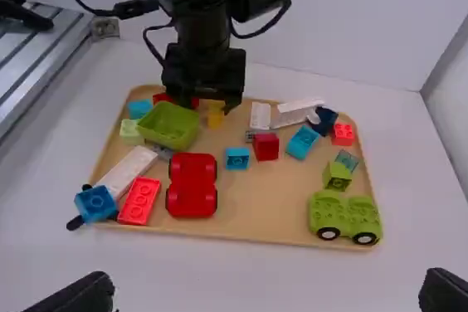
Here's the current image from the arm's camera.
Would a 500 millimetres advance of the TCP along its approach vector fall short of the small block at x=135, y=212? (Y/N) N
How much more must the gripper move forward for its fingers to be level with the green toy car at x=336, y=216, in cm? I'd say 27.6 centimetres.
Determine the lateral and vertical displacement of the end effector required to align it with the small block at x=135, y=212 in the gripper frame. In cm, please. To center the small block at x=135, y=212 on the tool axis, the gripper moves 15.5 centimetres left and 13.9 centimetres down.
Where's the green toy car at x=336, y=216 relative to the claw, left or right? Looks like right.
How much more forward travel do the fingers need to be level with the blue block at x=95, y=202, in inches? Approx. 9.5 inches.
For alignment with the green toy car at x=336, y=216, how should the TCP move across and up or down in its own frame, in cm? In the end effector's frame, pointing the fingers straight at the green toy car at x=336, y=216 calls for a shift of 8.7 centimetres right and 16.3 centimetres down.
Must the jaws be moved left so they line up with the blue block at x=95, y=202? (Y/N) Y
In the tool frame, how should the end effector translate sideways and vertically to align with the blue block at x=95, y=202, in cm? In the gripper's own frame, pointing the fingers straight at the blue block at x=95, y=202 calls for a shift of 19.5 centimetres left and 12.1 centimetres down.
